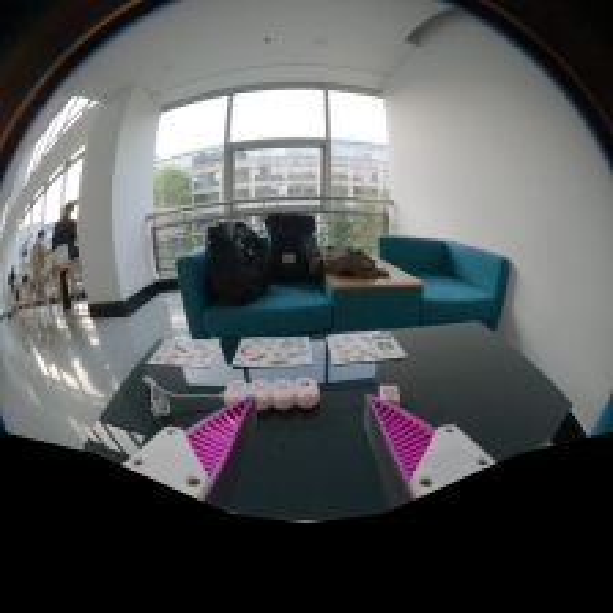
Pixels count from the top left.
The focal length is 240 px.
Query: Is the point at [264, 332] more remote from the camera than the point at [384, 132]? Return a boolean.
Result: False
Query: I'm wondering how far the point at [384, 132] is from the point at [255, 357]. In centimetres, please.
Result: 340.7 cm.
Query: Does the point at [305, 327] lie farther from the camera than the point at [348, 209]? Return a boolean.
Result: False
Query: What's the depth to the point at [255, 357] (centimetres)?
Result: 63.8 cm.
